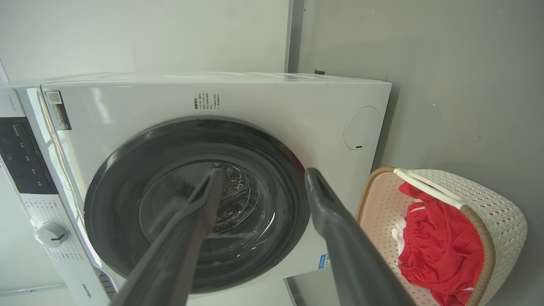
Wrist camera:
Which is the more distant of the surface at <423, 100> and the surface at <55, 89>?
The surface at <423, 100>
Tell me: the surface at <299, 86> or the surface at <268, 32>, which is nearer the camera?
The surface at <299, 86>
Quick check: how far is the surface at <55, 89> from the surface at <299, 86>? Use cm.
43.4 centimetres
